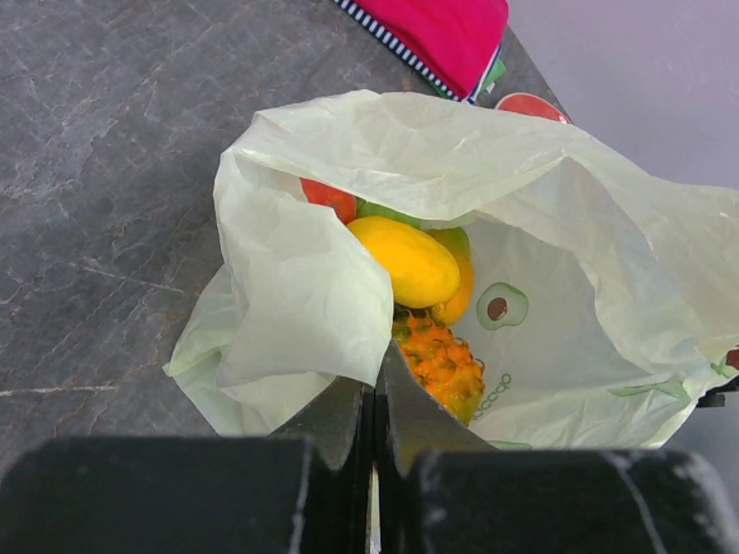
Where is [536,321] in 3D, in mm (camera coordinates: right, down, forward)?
(124, 33, 367)

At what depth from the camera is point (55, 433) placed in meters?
0.318

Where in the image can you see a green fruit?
[393,215]

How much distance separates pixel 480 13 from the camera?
62.8 cm

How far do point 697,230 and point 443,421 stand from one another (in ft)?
0.778

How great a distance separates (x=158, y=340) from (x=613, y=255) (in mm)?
310

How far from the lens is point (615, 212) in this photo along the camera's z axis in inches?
10.75

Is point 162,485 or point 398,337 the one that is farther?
point 398,337

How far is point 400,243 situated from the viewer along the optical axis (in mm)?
375

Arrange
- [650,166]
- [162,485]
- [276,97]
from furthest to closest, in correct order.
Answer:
[650,166], [276,97], [162,485]

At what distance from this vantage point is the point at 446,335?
39.2 centimetres

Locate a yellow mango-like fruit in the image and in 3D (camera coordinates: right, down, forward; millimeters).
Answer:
(406,262), at (28, -11, 374)

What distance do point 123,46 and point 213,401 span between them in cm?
29.6

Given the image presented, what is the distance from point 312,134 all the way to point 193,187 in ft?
0.708

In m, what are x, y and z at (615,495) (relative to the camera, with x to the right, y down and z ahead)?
(0.016, 0.014, 0.031)

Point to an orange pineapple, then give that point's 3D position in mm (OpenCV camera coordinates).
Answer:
[444, 361], at (56, 63, 371)

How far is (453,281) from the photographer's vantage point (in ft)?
1.304

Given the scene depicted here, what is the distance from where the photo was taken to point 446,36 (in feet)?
1.901

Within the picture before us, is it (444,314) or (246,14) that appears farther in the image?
(246,14)

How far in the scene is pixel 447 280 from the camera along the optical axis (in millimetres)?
391
